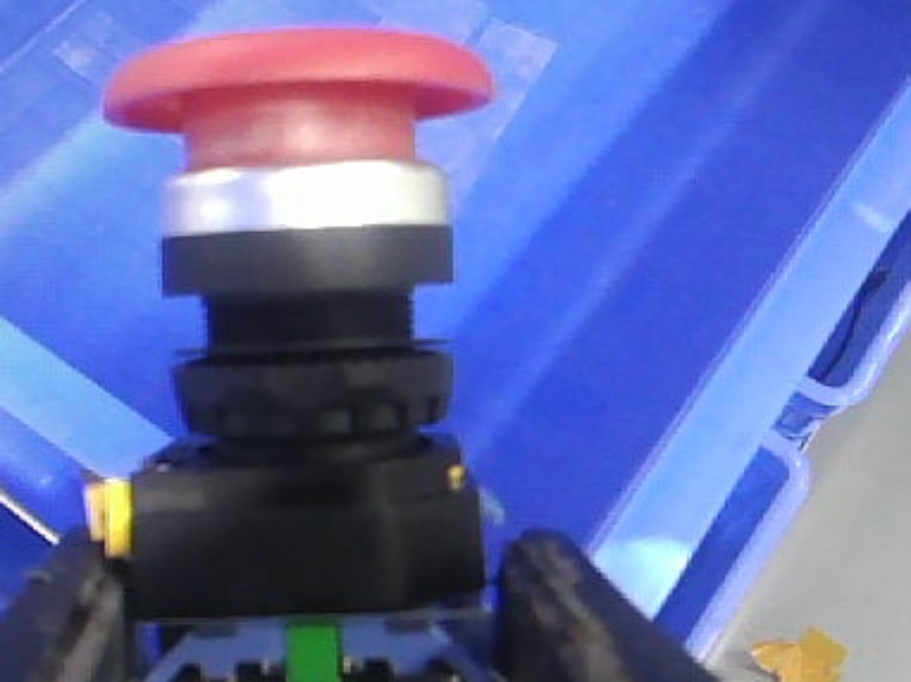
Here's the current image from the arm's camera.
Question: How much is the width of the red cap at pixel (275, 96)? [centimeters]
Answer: 1.2cm.

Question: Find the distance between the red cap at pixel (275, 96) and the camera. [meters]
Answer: 0.107m.

